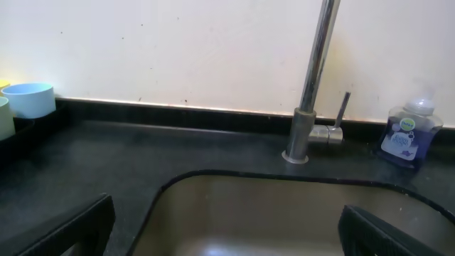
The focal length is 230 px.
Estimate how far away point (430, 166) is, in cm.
41.3
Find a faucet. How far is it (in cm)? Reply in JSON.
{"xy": [307, 132], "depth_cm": 37.4}
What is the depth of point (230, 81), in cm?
46.1
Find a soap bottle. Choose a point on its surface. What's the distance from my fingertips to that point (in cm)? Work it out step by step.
Where the fingertips would meet: at (227, 212), depth ≈ 9.7 cm
Soap bottle: at (413, 127), depth ≈ 38.8 cm
Ahead = object depth - fingertip depth = 38.8 - 9.7 = 29.1 cm
Right of the fingertips ≈ 31.4 cm
Down from the fingertips ≈ -3.9 cm
Distance = sqrt(ahead^2 + right^2 + down^2) = sqrt(29.1^2 + 31.4^2 + (-3.9)^2) = 43.0 cm
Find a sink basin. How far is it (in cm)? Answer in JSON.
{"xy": [222, 215], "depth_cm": 39.6}
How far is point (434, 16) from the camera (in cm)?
39.9
